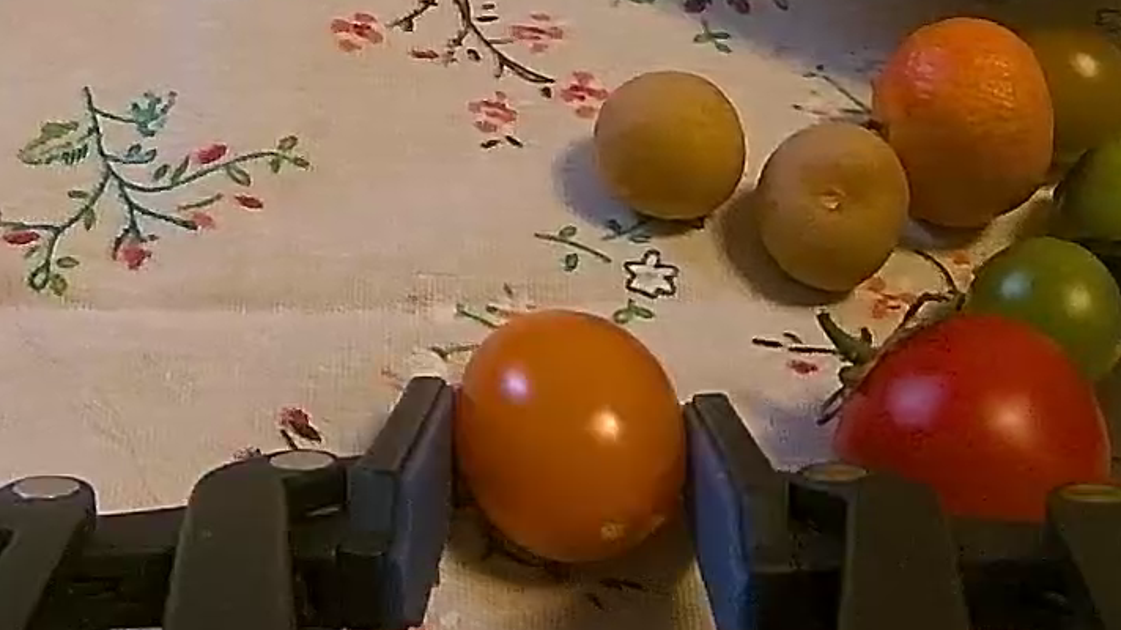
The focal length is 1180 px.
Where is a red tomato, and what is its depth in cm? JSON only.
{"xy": [973, 408], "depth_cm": 14.3}
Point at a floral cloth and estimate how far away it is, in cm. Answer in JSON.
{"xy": [63, 40], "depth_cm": 20.9}
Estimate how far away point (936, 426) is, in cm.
14.3
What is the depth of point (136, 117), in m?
0.198
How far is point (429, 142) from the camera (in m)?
0.204
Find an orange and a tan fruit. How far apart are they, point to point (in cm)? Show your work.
Orange: at (964, 111), depth ≈ 19.0 cm
Tan fruit: at (666, 139), depth ≈ 18.8 cm
Offset in the image plane ≈ 5.1 cm
Depth offset = 19.0 − 18.8 = 0.2 cm
Distance = √(offset in the image plane² + depth offset²) = √(5.1² + 0.2²) = 5.1 cm
